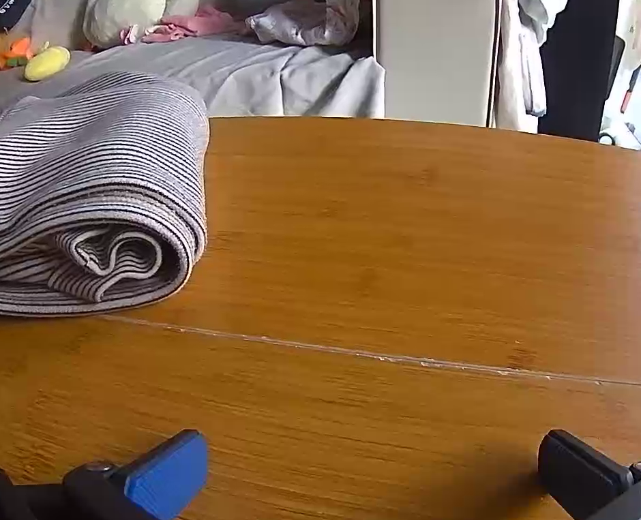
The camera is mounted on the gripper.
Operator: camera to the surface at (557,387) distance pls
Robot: 6.5 in
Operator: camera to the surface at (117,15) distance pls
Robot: 57.1 in
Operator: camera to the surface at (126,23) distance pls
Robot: 57.0 in
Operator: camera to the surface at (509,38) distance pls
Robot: 35.6 in
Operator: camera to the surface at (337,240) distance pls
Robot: 10.1 in
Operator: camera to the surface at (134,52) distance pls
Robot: 50.1 in
